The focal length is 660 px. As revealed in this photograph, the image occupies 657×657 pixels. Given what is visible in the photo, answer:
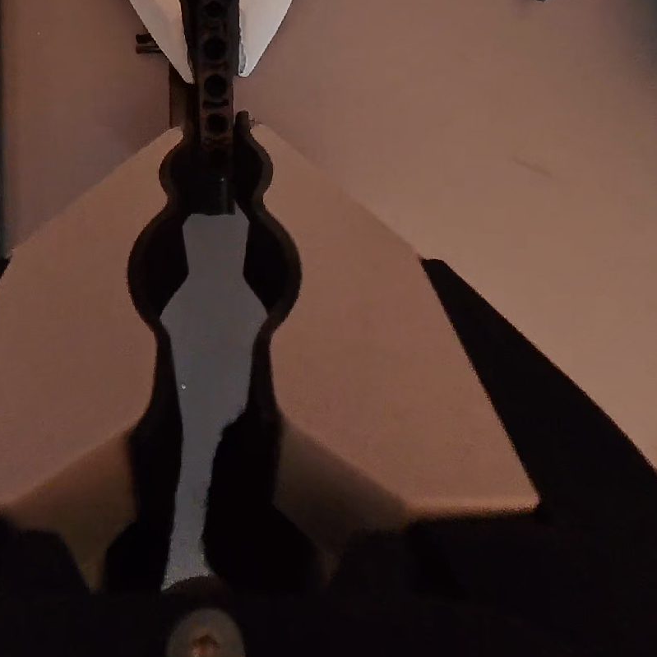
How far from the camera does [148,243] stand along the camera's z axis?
0.093 m

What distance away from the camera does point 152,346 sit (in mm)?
79

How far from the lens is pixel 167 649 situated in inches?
2.14

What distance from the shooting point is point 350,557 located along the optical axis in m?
0.065

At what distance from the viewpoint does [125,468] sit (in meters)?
0.070

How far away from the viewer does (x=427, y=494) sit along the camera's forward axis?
0.072 meters

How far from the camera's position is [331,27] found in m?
0.162
